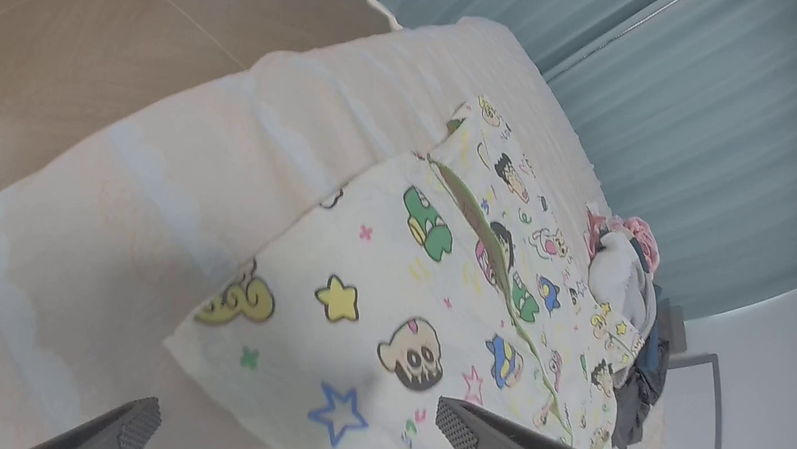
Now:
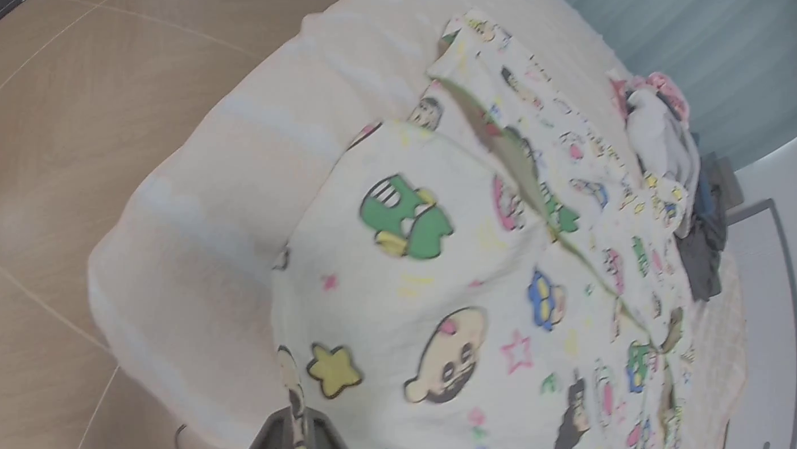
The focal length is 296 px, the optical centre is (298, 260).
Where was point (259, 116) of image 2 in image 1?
[130, 159]
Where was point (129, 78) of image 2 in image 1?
[119, 52]
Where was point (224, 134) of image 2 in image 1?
[81, 170]
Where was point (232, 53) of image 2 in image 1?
[230, 64]
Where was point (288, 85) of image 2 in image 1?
[188, 128]
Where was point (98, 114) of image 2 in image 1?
[74, 77]
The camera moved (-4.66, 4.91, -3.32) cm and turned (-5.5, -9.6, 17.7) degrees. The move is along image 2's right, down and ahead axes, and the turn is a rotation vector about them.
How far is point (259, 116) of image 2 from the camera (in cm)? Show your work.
Same point in image 1: (130, 159)
Lens distortion: too large to triangulate
Depth ≈ 16.4 cm
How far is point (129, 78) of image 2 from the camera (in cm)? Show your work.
Same point in image 1: (119, 52)
Lens distortion: too large to triangulate
Depth ≈ 62.3 cm
